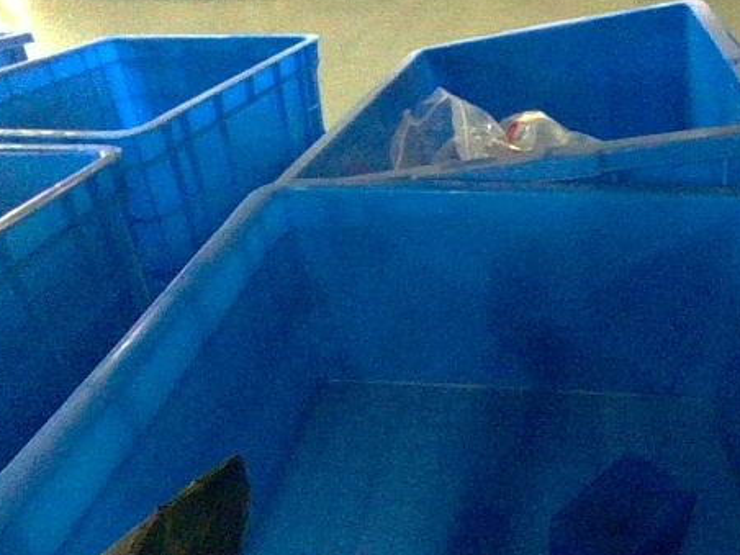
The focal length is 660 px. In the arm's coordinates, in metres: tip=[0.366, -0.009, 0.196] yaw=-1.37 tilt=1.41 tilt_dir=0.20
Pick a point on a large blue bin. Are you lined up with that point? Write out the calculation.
Large blue bin: pixel (33, 282)
Going straight down, the gripper lands: below the picture
Offset right in the picture ~ -0.291 m
Offset up in the picture ~ 0.294 m
Picture right, in the arm's axes = (cos(yaw), sin(yaw)) = (cos(-1.37), sin(-1.37)) = (0.199, -0.980)
Picture up, in the arm's axes = (-sin(yaw), cos(yaw)) = (0.980, 0.199)
Move = offset right * picture right + offset up * picture up = -0.291 * (0.199, -0.980) + 0.294 * (0.980, 0.199) = (0.230, 0.344) m
New position = tip + move = (0.366, -0.009) + (0.230, 0.344) = (0.596, 0.335) m
Length of the move = sqrt(0.230**2 + 0.344**2) = 0.414 m
Lined up (within 0.02 m)? 0.414 >= 0.02, so no
